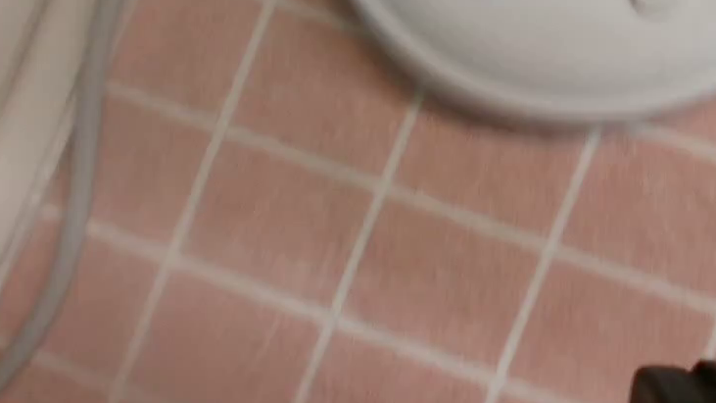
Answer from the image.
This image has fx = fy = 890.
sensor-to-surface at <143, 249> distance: 24.4 centimetres
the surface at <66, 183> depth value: 24.4 centimetres
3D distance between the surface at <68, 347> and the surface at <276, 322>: 5.8 centimetres
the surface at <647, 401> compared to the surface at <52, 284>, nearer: the surface at <647, 401>
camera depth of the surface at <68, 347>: 24.5 centimetres
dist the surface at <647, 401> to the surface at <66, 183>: 18.4 centimetres
